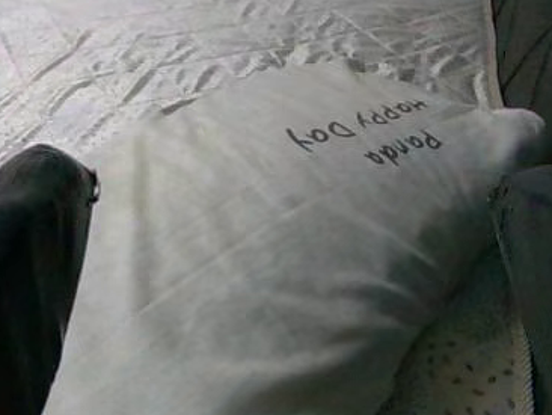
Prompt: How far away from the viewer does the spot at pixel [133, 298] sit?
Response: It's roughly 379 millimetres from the lens.

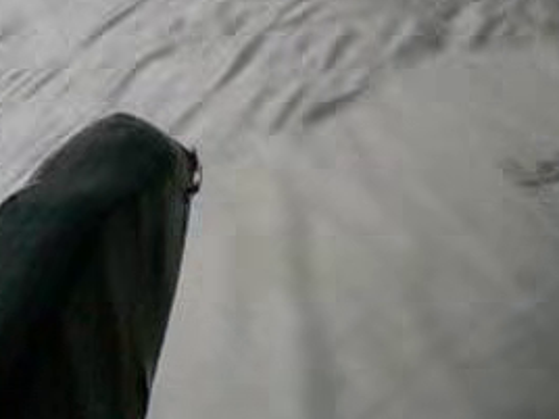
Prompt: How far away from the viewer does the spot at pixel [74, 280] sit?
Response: It's roughly 72 millimetres from the lens.

